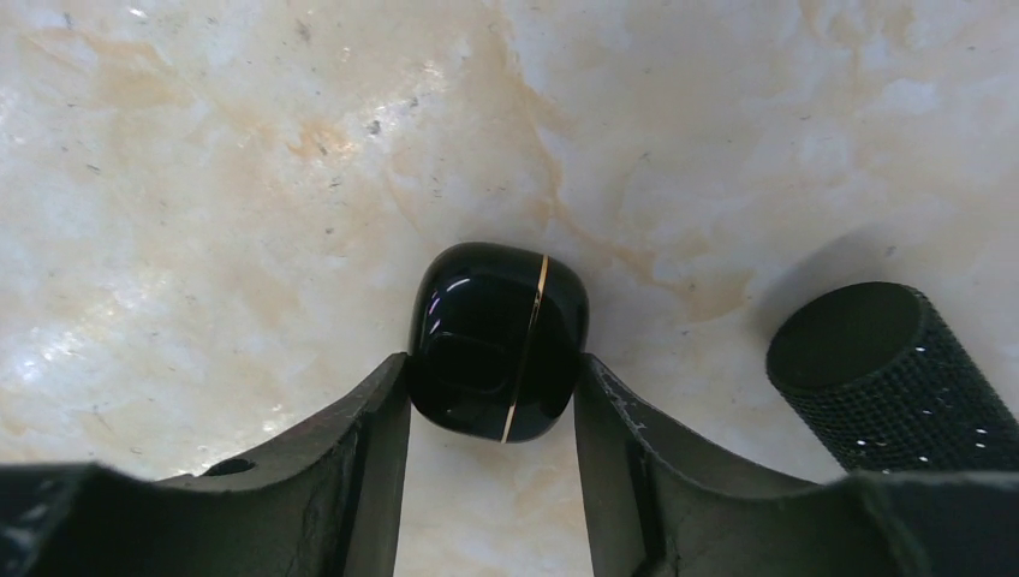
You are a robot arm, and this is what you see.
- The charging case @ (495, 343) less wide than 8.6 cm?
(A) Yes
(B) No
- (A)
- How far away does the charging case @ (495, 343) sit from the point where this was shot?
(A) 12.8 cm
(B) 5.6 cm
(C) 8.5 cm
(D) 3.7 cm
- (A)
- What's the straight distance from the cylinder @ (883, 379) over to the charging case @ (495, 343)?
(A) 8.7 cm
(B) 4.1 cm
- (A)
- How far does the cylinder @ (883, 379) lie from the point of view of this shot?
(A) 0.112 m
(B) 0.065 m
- (A)
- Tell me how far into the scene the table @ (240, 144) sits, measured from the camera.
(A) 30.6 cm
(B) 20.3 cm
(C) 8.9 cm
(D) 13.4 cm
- (D)
